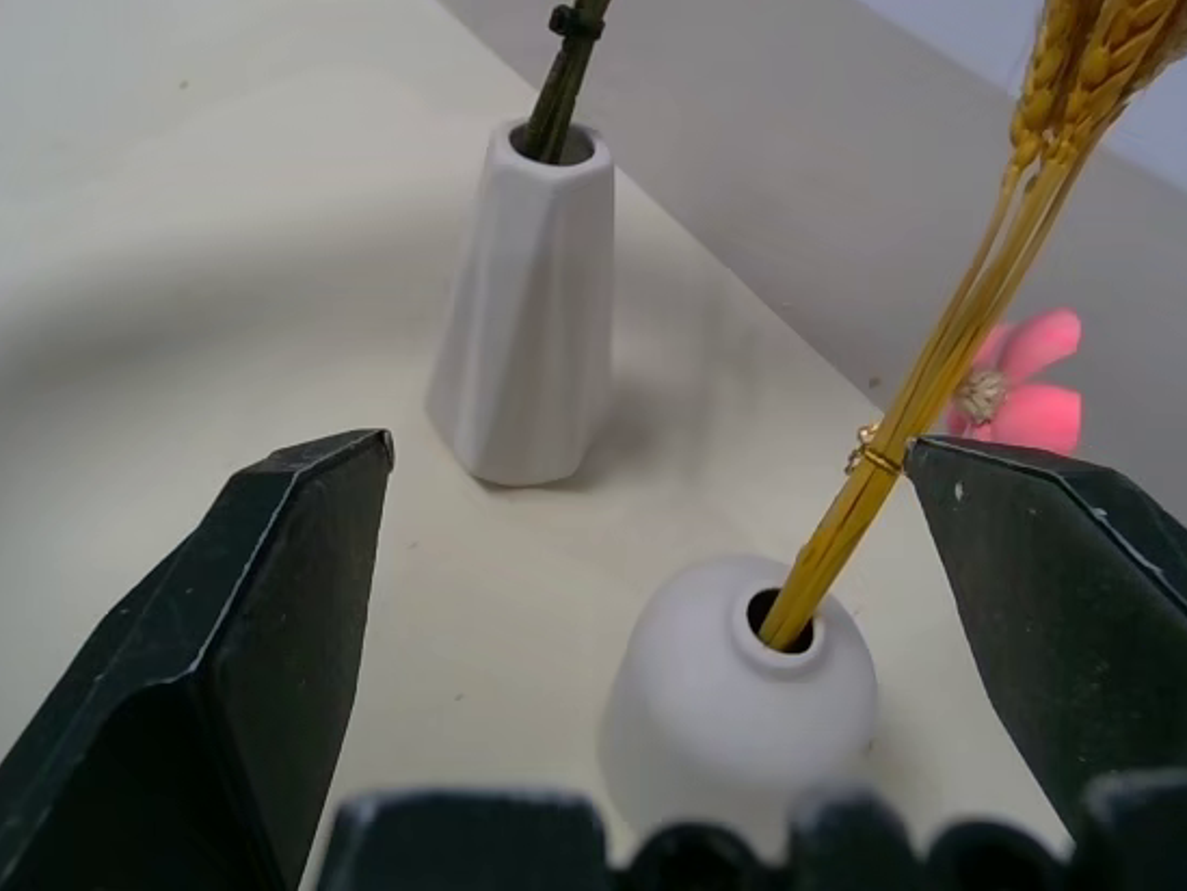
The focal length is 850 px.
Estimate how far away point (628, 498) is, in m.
0.367
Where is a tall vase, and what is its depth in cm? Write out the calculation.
Position in the image: (522, 373)
Edge pixels: (497, 484), (584, 129)
Apparent size = sqrt((584 - 497)**2 + (484 - 129)**2) = 366 px
Real size ~ 14.4 cm
Depth = focal length * real size / apparent size = 850 * 14.4 / 366 = 33.4 cm
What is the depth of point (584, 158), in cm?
29.3
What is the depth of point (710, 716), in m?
0.219
